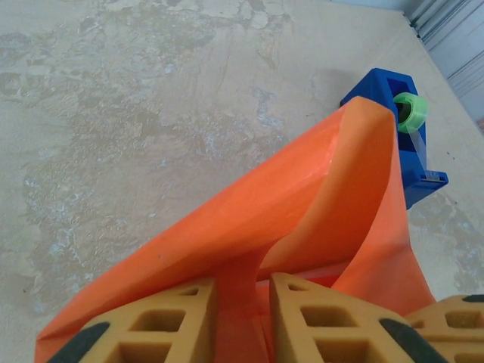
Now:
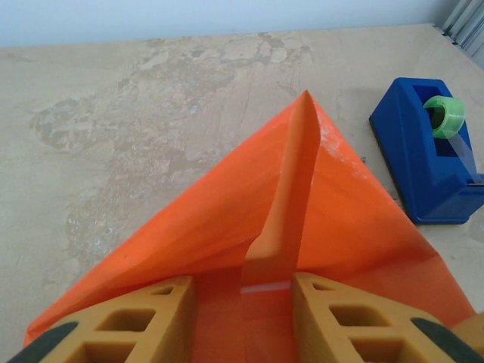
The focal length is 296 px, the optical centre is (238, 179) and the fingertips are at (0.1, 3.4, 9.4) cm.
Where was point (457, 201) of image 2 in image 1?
[409, 192]
